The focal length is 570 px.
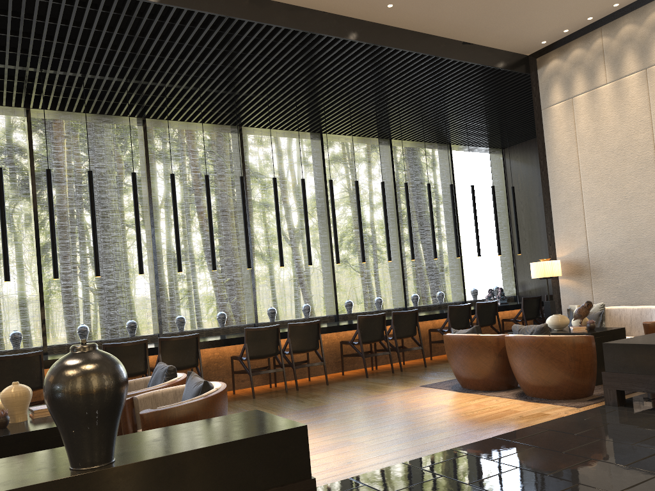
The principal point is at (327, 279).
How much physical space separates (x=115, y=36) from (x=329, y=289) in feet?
16.9

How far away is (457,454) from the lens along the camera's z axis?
12.0 ft

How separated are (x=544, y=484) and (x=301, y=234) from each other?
21.6m

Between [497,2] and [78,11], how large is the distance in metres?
4.44

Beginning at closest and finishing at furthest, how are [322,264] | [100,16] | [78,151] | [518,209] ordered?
[100,16] < [322,264] < [518,209] < [78,151]

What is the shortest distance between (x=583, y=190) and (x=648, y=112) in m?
1.15

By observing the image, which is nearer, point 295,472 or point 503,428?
point 295,472

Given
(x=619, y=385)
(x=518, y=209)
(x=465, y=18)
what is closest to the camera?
(x=619, y=385)

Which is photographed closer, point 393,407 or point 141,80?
point 393,407

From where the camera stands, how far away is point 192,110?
8.15 meters

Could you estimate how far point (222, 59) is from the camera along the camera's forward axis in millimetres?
6520

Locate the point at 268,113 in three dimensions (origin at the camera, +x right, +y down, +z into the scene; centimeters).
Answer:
(-90, -252, 862)

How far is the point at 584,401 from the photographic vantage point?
4898 mm

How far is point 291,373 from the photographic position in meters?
7.83

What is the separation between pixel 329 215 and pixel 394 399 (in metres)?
4.66

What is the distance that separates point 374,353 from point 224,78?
13.3 feet

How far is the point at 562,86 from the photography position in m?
7.41

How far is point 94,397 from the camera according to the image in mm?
2115

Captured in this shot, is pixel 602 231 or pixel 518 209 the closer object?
pixel 602 231

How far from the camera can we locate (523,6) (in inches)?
252

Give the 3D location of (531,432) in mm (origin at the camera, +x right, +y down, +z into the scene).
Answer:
(1454, 1096, 4043)

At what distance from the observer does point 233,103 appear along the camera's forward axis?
794 centimetres

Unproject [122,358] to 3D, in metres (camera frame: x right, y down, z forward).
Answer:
(-2.16, 0.84, 5.98)
